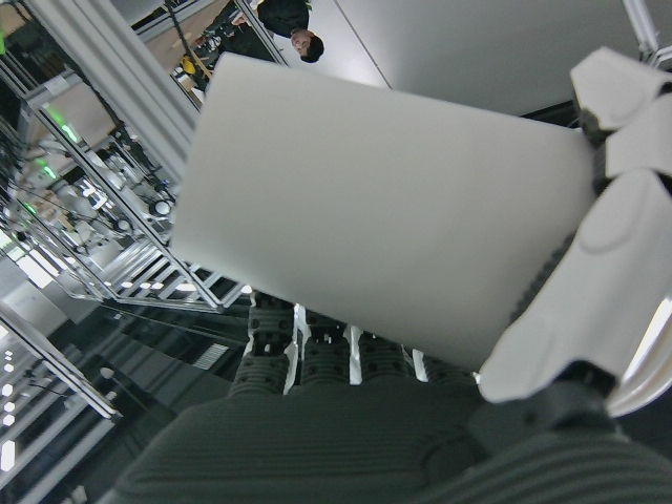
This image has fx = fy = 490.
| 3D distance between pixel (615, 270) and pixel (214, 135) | 94 millimetres. |
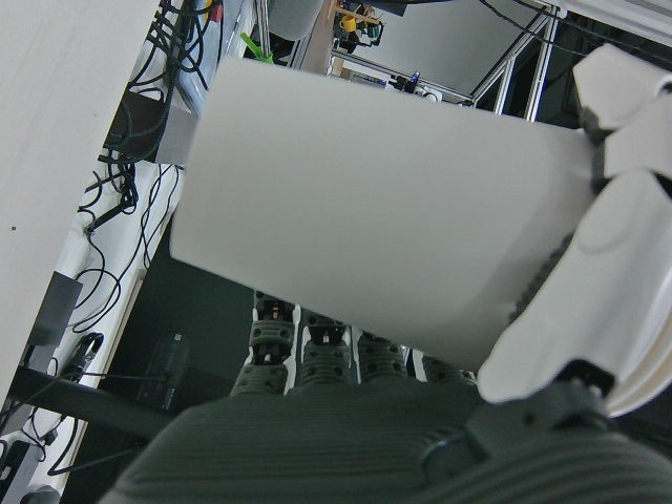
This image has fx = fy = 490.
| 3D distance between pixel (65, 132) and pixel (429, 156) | 390 millimetres. |
